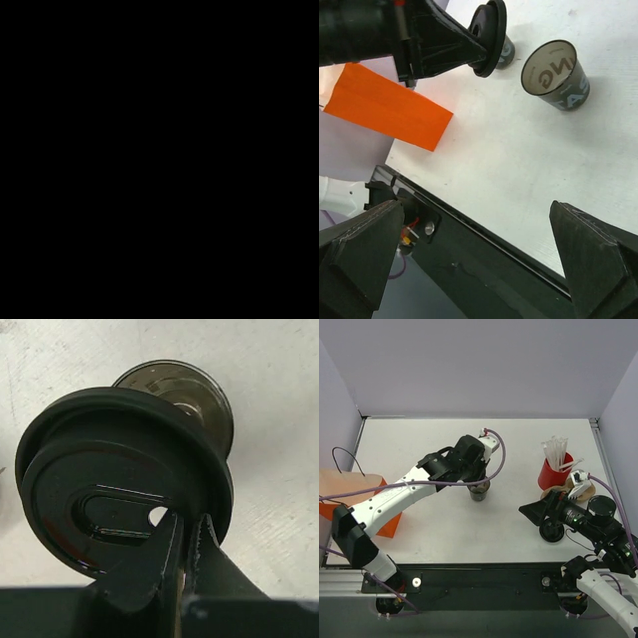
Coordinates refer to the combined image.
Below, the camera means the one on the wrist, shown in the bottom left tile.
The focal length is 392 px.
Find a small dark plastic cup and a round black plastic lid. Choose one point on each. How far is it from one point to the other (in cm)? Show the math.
Small dark plastic cup: pixel (182, 392), depth: about 25.0 cm
Round black plastic lid: pixel (114, 481), depth: about 13.8 cm
Difference in the image plane: about 5.8 cm
Depth difference = 25.0 - 13.8 = 11.2 cm
Total distance = sqrt(difference in the image plane^2 + depth difference^2) = sqrt(5.8^2 + 11.2^2) = 12.6 cm
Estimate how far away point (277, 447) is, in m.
0.343
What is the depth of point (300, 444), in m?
0.341
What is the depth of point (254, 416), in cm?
34.0
